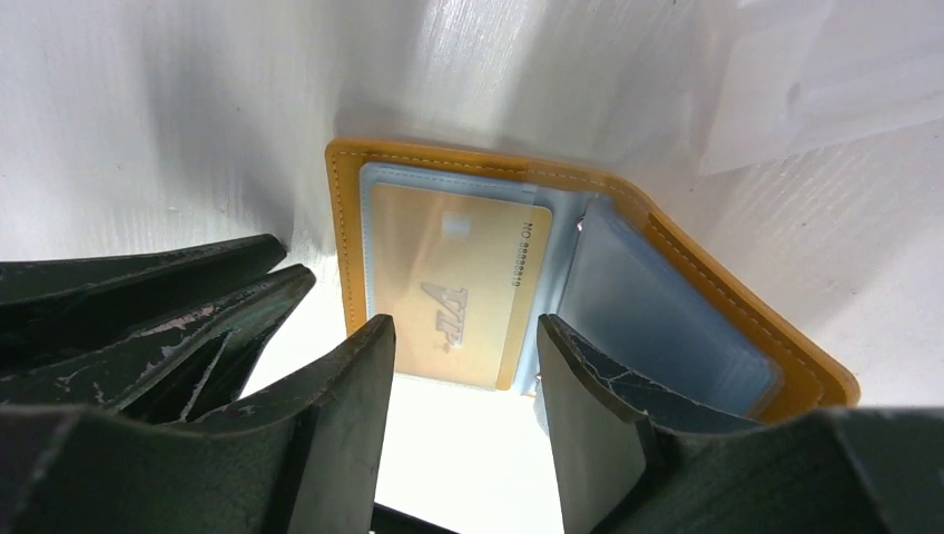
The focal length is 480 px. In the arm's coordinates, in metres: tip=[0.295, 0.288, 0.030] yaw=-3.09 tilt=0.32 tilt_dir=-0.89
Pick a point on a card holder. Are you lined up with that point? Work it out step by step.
Card holder: pixel (441, 208)
Where the gripper would land: (473, 292)
Gap right in the picture ≈ -0.009 m
Gap up in the picture ≈ 0.032 m
Picture right, in the arm's axes = (cos(yaw), sin(yaw)) = (cos(-3.09), sin(-3.09)) = (-0.999, -0.052)
Picture up, in the arm's axes = (-sin(yaw), cos(yaw)) = (0.052, -0.999)
Move = gap right × picture right + gap up × picture up = -0.009 × (-0.999, -0.052) + 0.032 × (0.052, -0.999) = (0.011, -0.032) m
Target = tip + move = (0.295, 0.288) + (0.011, -0.032) = (0.306, 0.256) m
Distance to move = √(0.011² + (-0.032)²) = 0.034 m
Lined up (within 0.02 m)? 0.034 ≥ 0.02, so no
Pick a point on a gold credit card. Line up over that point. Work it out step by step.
Gold credit card: pixel (456, 245)
Where the gripper would land: (473, 292)
Gap right in the picture ≈ -0.005 m
Gap up in the picture ≈ 0.019 m
Picture right, in the arm's axes = (cos(yaw), sin(yaw)) = (cos(-3.09), sin(-3.09)) = (-0.999, -0.052)
Picture up, in the arm's axes = (-sin(yaw), cos(yaw)) = (0.052, -0.999)
Move = gap right × picture right + gap up × picture up = -0.005 × (-0.999, -0.052) + 0.019 × (0.052, -0.999) = (0.006, -0.019) m
Target = tip + move = (0.295, 0.288) + (0.006, -0.019) = (0.301, 0.269) m
Distance to move = √(0.006² + (-0.019)²) = 0.01992 m
Lined up to begin with (within 0.02 m)? 0.01992 < 0.02, so yes
